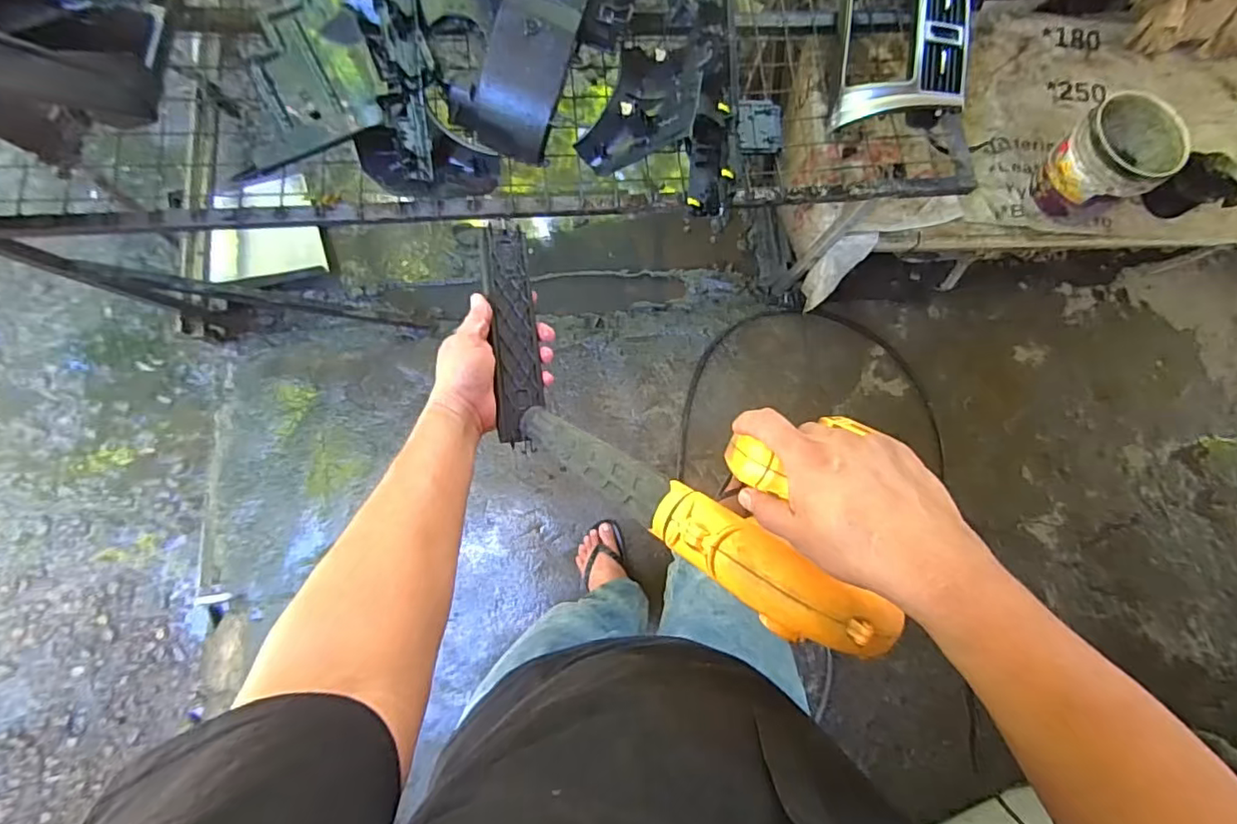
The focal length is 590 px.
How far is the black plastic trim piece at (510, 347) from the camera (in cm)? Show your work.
Opposite edges: (503, 222), (523, 441)
Actual span ≈ 22.6 cm
Span in pixels = √((523 - 503)² + (441 - 222)²) = 220 px
Distance = focal length × actual span / span in pixels = 590 × 22.6 / 220 = 60.6 cm
